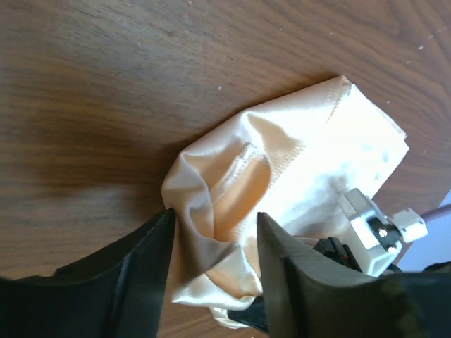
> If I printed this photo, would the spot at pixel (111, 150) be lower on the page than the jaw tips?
no
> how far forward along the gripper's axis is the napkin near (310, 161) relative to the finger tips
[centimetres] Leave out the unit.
7.9
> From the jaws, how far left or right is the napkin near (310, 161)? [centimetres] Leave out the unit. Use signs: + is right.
7.6
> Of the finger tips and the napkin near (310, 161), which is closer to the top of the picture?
the napkin near (310, 161)
